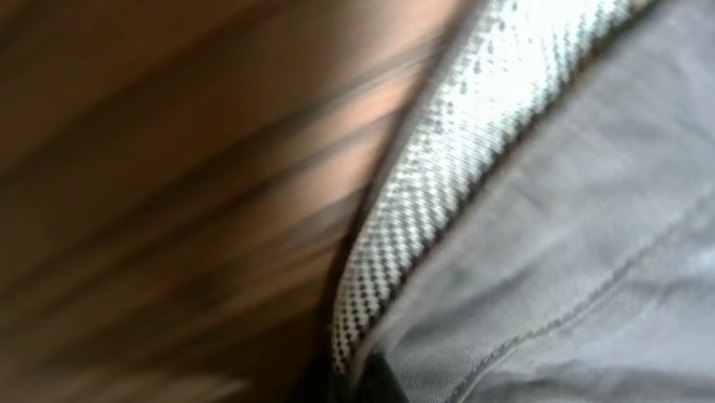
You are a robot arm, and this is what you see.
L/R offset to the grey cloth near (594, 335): 5.5 centimeters right.
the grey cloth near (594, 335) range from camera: 10.5 centimeters.
